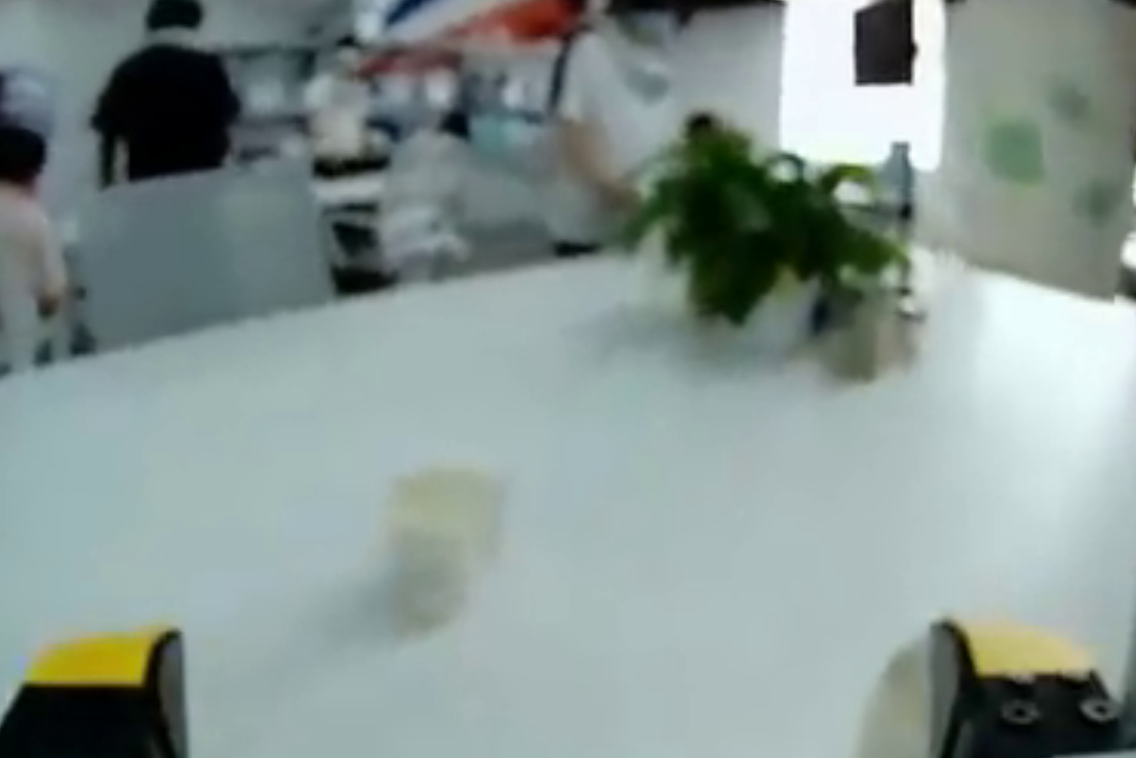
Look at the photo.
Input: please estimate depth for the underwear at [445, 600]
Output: I'd need a view that shows the underwear, and this one doesn't.
Input: How far back from the lens is the potted plant?
Output: 741 mm.
Input: Looking at this photo, what's the depth of the white table at [657, 429]?
Output: 674 mm.
